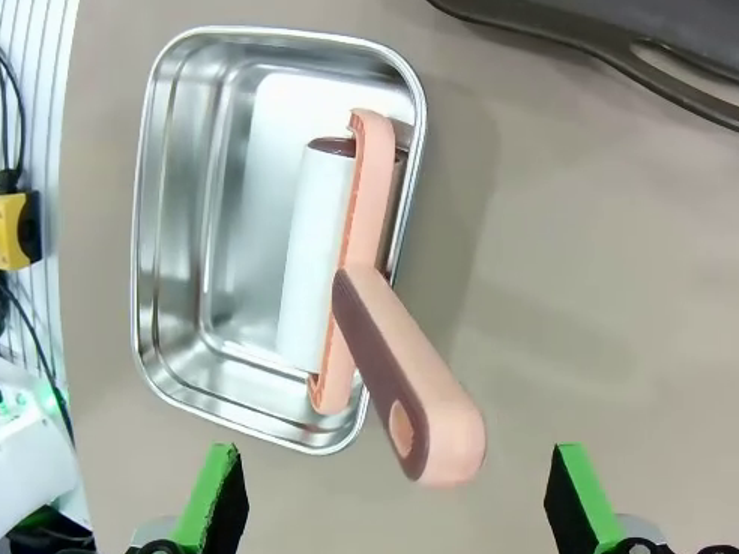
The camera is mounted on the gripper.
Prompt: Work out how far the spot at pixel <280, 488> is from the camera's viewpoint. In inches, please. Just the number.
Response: 13.2

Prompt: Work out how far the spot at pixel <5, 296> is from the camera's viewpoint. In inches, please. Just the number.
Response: 22.5

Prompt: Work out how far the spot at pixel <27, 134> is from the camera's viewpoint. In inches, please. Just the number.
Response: 19.8

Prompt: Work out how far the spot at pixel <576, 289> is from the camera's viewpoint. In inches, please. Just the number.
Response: 9.8

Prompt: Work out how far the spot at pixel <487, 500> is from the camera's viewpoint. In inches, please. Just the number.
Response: 11.6

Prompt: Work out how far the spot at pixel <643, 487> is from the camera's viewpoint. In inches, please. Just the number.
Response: 10.4

